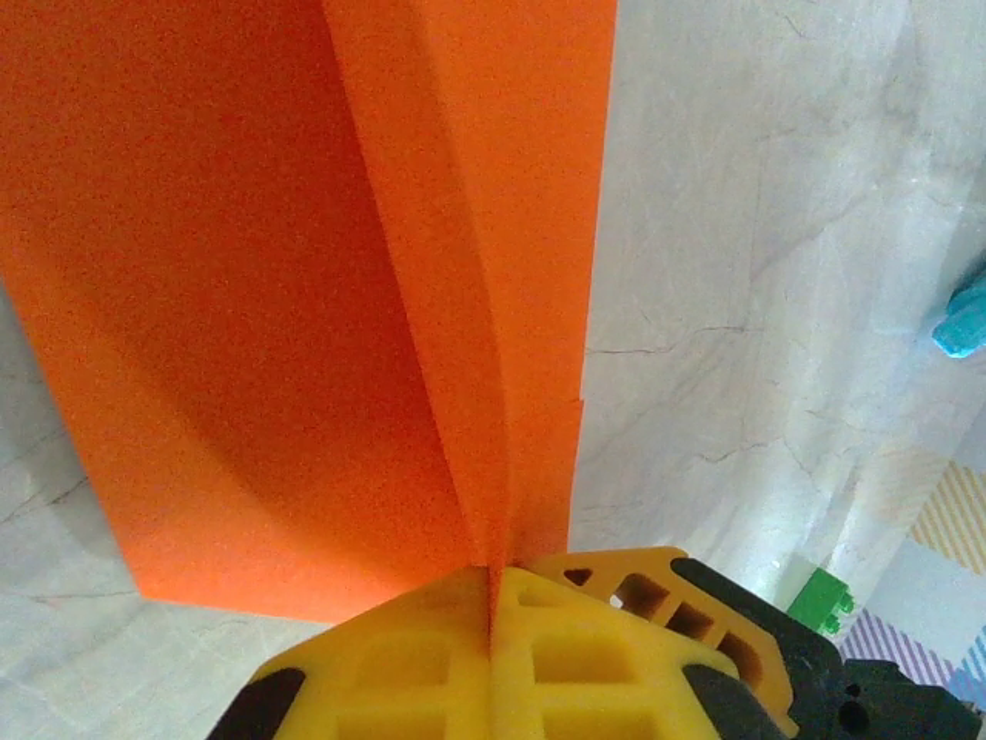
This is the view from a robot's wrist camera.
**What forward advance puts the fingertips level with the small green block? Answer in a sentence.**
Along the gripper's pointing direction, the small green block lies ahead of the fingertips by 204 millimetres.

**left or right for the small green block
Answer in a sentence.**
To grasp the small green block, the jaws have to slide right.

